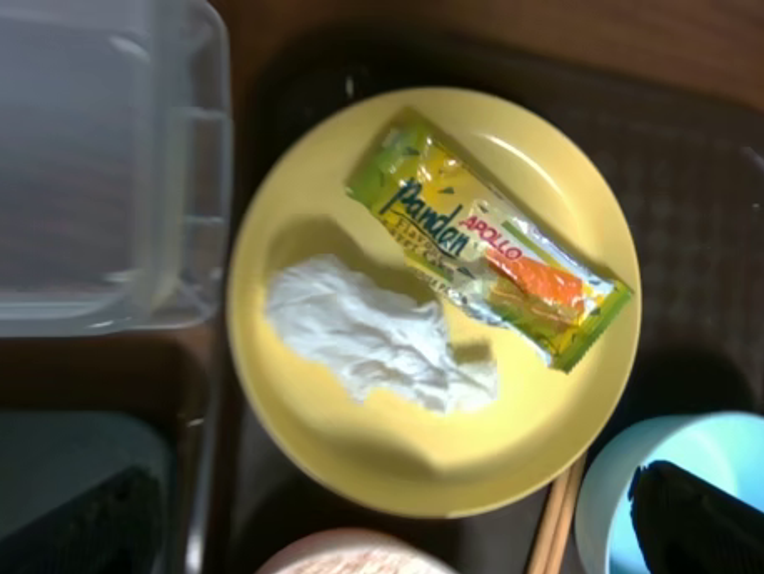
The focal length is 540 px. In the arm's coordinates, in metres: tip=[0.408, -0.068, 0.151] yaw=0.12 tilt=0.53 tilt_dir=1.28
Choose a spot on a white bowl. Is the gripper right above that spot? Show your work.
White bowl: pixel (736, 449)
Where the gripper would land: (314, 386)
Offset right in the image ≈ 0.207 m
Offset up in the image ≈ -0.034 m
Image right, in the arm's axes = (cos(yaw), sin(yaw)) = (cos(0.12), sin(0.12)) = (0.993, 0.120)
Image up, in the arm's axes = (-sin(yaw), cos(yaw)) = (-0.120, 0.993)
Move = offset right × image right + offset up × image up = 0.207 × (0.993, 0.120) + (-0.034) × (-0.120, 0.993) = (0.210, -0.009) m
Target = tip + move = (0.408, -0.068) + (0.210, -0.009) = (0.618, -0.077) m
Length of the move = √(0.210² + (-0.009)²) = 0.210 m
Lined up (within 0.02 m)? 0.210 ≥ 0.02, so no
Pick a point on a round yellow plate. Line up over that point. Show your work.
Round yellow plate: pixel (421, 464)
Where the gripper would land: (314, 386)
Offset right in the image ≈ 0.049 m
Offset up in the image ≈ -0.036 m
Image right, in the arm's axes = (cos(yaw), sin(yaw)) = (cos(0.12), sin(0.12)) = (0.993, 0.120)
Image up, in the arm's axes = (-sin(yaw), cos(yaw)) = (-0.120, 0.993)
Move = offset right × image right + offset up × image up = 0.049 × (0.993, 0.120) + (-0.036) × (-0.120, 0.993) = (0.053, -0.030) m
Target = tip + move = (0.408, -0.068) + (0.053, -0.030) = (0.461, -0.098) m
Length of the move = √(0.053² + (-0.030)²) = 0.061 m
Already lined up (within 0.02 m)? 0.061 ≥ 0.02, so no
